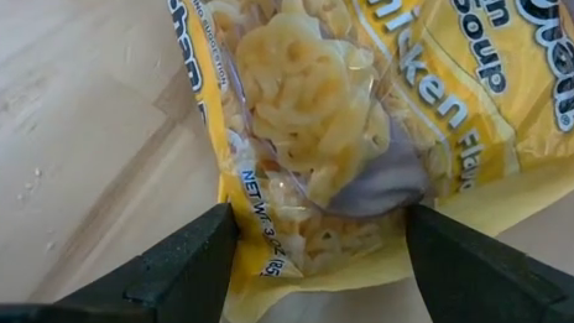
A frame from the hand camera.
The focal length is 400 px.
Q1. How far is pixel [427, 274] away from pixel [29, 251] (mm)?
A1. 92 millimeters

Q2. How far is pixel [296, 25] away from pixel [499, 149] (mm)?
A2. 57 millimeters

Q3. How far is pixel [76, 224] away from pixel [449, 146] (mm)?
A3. 90 millimeters

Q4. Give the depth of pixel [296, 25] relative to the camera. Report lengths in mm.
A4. 83 millimeters

